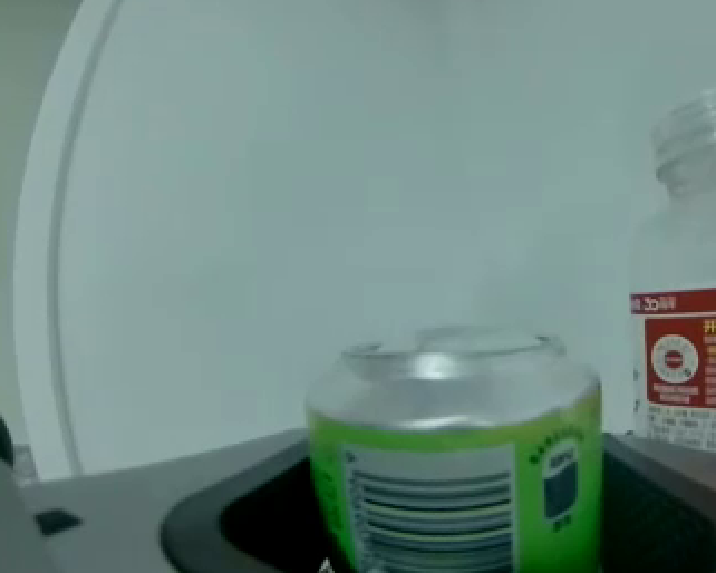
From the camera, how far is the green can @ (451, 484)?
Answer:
approx. 2.0 in
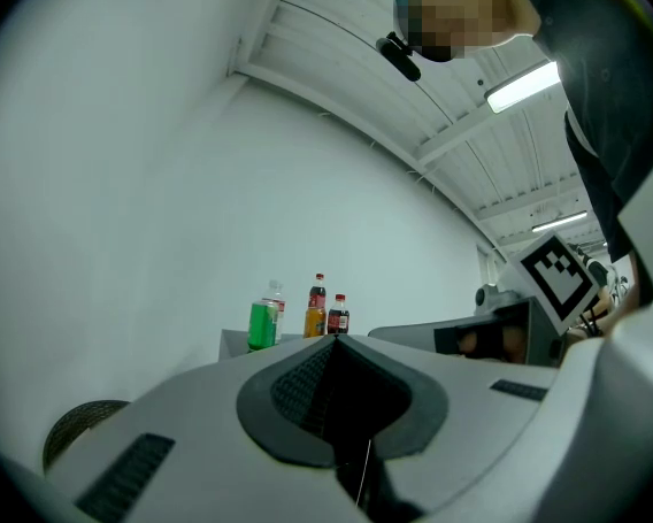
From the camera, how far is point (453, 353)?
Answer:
approx. 4.0 in
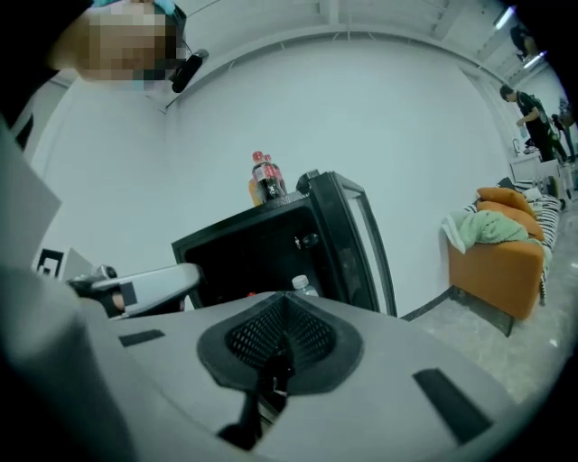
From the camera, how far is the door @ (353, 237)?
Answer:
approx. 7.9 in
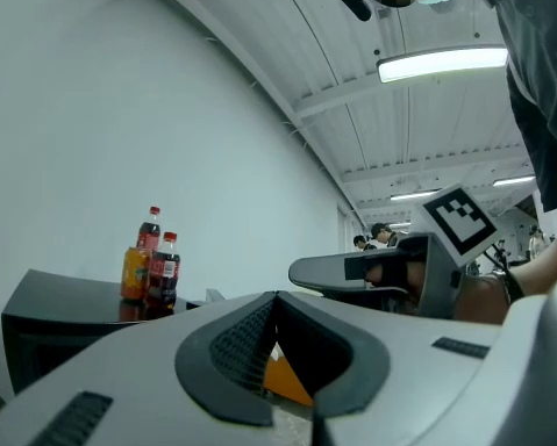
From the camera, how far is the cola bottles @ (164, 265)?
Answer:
approx. 12.2 in
